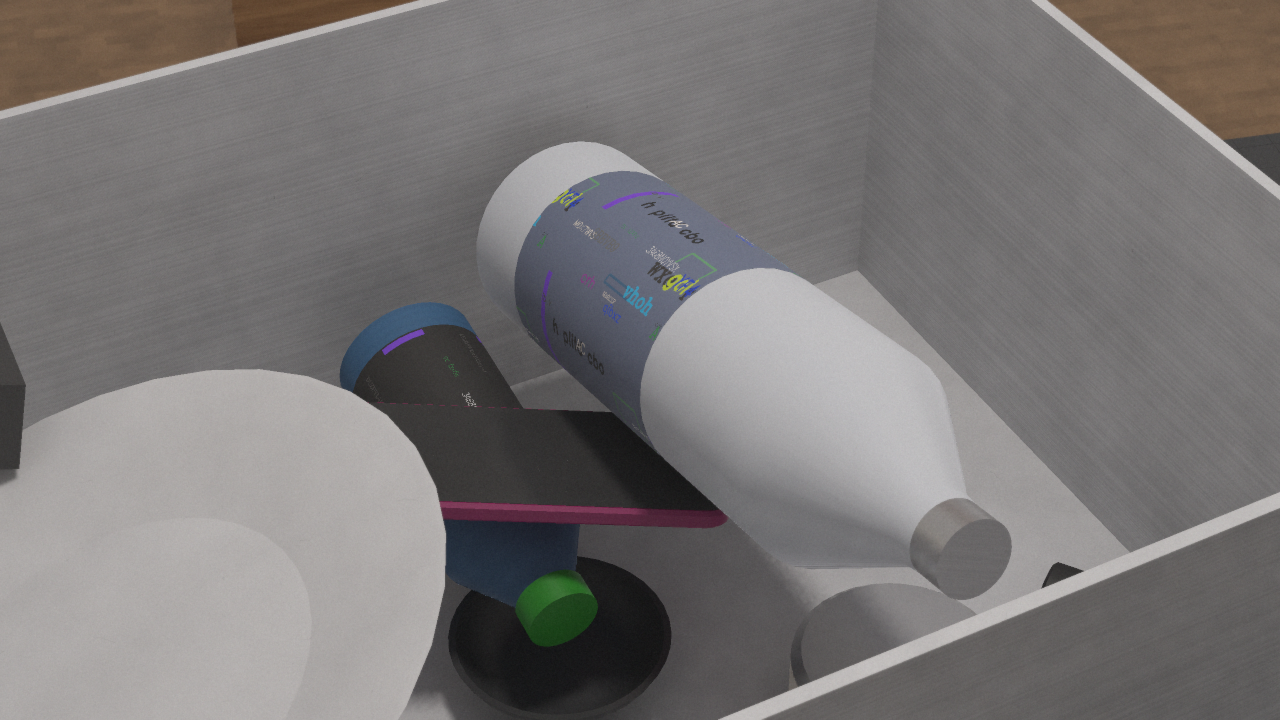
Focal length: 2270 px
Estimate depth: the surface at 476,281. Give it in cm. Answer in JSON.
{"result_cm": 103.1}

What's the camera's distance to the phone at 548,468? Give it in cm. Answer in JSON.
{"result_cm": 89.5}

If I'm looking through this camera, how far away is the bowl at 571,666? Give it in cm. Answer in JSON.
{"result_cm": 93.9}

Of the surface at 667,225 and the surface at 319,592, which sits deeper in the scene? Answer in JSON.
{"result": "surface at 667,225"}

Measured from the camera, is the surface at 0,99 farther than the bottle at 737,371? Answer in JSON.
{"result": true}

